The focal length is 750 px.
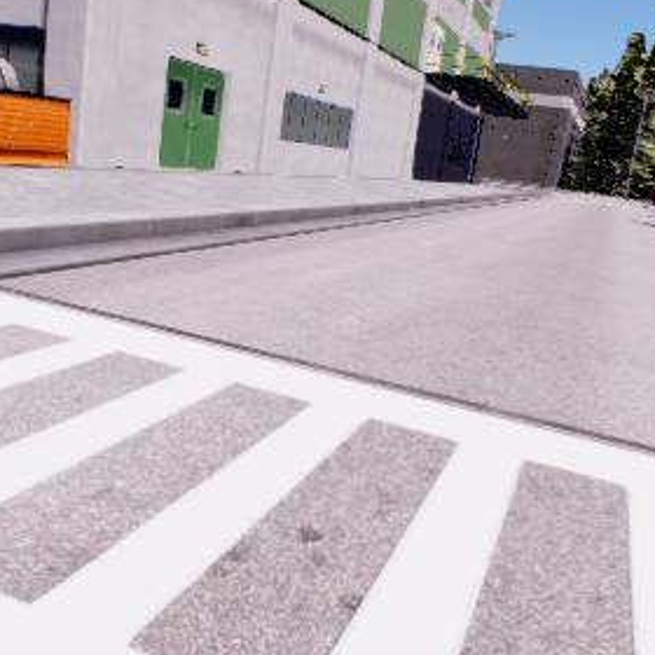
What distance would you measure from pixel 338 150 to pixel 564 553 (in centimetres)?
2603

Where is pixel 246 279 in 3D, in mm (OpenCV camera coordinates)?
(-693, -418, 6364)

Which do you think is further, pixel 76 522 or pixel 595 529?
pixel 595 529

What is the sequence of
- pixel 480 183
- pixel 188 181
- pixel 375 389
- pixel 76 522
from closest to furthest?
pixel 76 522 → pixel 375 389 → pixel 188 181 → pixel 480 183

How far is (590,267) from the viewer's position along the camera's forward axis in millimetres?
10936

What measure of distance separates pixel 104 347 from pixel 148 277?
2012 millimetres

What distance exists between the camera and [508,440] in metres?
3.45

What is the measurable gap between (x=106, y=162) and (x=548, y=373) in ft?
40.0

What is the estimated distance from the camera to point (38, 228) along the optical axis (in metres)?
5.89

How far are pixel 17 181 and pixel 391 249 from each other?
5.82 m

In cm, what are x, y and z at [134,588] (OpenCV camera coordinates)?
(-51, 68, 198)

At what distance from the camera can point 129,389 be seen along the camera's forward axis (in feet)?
11.1

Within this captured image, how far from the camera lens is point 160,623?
185cm

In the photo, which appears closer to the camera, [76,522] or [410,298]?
[76,522]

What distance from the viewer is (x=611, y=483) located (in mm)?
3142

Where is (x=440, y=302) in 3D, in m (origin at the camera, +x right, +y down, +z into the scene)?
(0.99, -0.23, 6.57)

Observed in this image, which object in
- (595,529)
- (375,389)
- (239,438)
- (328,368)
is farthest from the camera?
(328,368)

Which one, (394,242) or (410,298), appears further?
(394,242)

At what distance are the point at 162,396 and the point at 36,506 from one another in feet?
3.63

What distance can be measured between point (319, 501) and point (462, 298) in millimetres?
4611

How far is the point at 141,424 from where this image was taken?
9.93 ft

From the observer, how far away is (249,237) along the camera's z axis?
858 cm

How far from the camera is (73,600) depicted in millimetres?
1892
